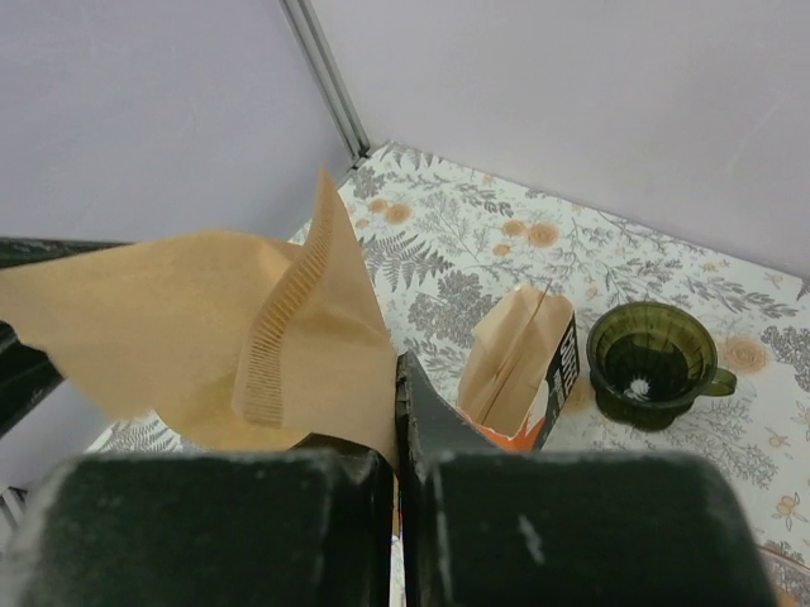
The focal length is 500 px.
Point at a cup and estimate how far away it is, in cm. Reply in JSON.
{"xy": [651, 353], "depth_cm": 48.9}
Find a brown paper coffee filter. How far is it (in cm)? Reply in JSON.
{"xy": [144, 323], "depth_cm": 11.8}
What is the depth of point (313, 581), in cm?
3.3
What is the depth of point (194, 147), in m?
0.662
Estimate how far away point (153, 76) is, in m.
0.589
